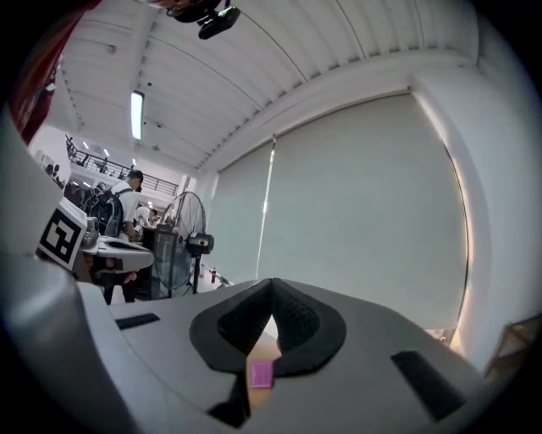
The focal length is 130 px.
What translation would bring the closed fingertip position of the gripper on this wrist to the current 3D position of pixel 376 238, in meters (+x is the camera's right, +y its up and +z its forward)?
(0.707, -0.105, 0.601)

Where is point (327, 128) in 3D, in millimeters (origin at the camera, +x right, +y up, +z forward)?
(593, 932, 1150)

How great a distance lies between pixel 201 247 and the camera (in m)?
0.91

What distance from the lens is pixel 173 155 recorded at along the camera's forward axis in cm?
274.8

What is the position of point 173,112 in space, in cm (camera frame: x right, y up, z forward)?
(-170.5, 177.2, 149.2)

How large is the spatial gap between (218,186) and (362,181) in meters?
2.68

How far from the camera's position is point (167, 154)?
2685 mm

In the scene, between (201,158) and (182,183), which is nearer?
(201,158)

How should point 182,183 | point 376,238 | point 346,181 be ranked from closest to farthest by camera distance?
point 376,238
point 346,181
point 182,183

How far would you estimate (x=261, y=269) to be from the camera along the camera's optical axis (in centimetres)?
131.0

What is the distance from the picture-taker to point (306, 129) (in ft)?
4.44

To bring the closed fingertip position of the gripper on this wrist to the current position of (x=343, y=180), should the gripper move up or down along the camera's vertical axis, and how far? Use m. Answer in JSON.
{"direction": "up", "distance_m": 0.341}

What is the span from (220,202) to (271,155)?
4.470ft

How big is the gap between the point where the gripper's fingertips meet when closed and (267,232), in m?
1.28

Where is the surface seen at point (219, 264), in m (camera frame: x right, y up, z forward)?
(-0.844, -0.803, 1.890)

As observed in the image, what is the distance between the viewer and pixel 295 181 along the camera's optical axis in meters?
1.29

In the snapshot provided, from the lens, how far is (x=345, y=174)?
949 mm

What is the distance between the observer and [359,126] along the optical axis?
913 millimetres

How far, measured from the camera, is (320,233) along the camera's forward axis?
986mm

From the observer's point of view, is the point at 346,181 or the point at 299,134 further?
the point at 299,134

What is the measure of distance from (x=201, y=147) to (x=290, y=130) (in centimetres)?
217.5

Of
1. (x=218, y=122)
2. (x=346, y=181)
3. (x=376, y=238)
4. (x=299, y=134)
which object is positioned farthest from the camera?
(x=218, y=122)

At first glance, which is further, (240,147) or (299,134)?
(240,147)

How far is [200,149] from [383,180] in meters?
3.38

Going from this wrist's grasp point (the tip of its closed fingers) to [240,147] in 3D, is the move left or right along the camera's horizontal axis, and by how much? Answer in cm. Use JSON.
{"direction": "left", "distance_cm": 57.2}

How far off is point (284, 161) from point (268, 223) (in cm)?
76.6

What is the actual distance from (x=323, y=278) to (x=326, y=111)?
1724 millimetres
